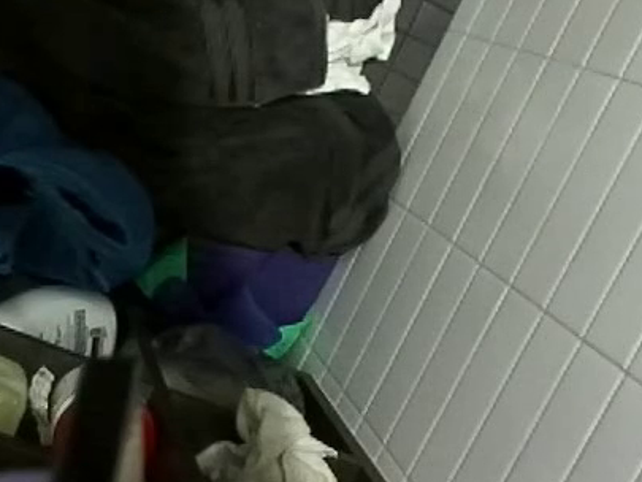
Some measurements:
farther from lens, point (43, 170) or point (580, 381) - Point (43, 170)
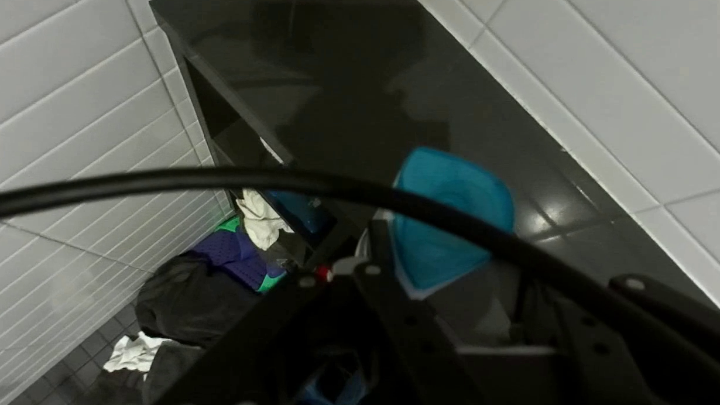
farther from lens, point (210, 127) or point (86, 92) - Point (210, 127)
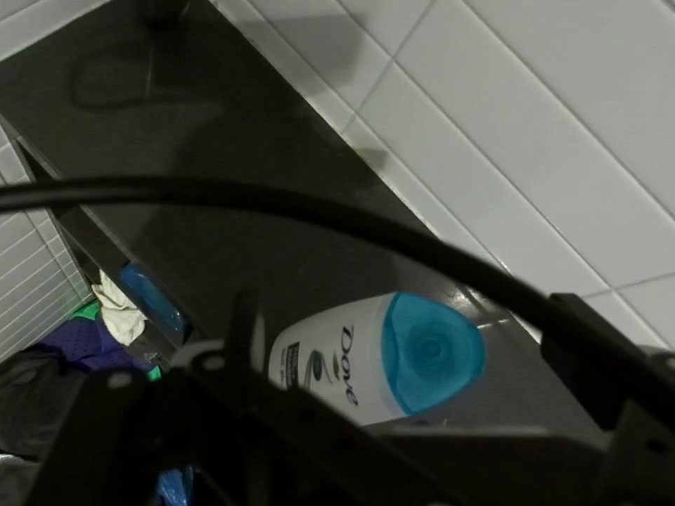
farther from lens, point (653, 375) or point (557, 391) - Point (557, 391)
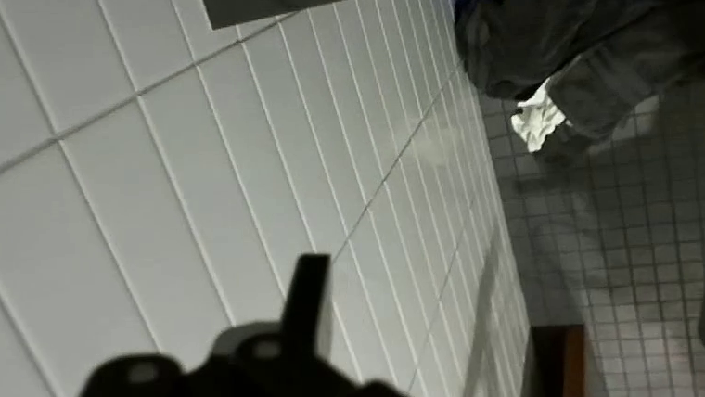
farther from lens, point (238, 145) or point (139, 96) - Point (238, 145)
